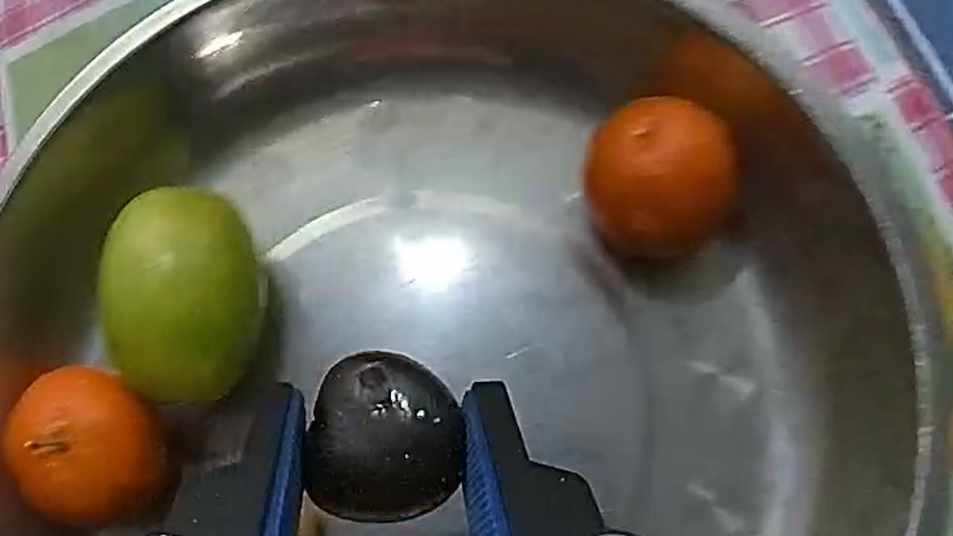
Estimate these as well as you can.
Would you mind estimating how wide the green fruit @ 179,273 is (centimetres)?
In reality, the green fruit @ 179,273 is 3.9 centimetres wide.

